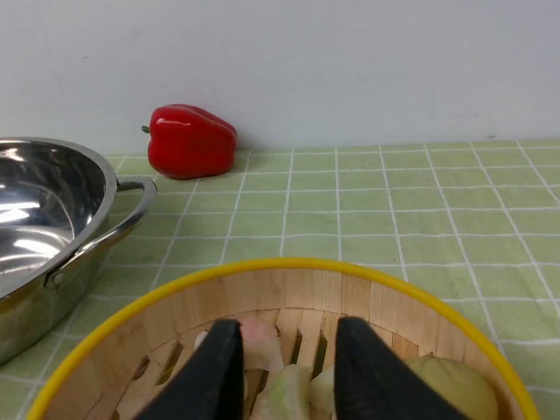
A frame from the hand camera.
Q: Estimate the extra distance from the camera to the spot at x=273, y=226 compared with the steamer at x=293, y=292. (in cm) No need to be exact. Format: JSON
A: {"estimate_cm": 12}
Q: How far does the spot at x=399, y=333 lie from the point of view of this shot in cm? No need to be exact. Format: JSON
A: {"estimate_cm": 31}
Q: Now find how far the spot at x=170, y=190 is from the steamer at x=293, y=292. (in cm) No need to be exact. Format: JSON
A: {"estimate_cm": 24}
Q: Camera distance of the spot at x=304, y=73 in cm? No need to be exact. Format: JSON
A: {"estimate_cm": 53}
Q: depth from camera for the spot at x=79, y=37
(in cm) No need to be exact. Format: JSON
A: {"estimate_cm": 53}
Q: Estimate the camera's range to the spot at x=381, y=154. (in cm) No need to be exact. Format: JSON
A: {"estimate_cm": 55}
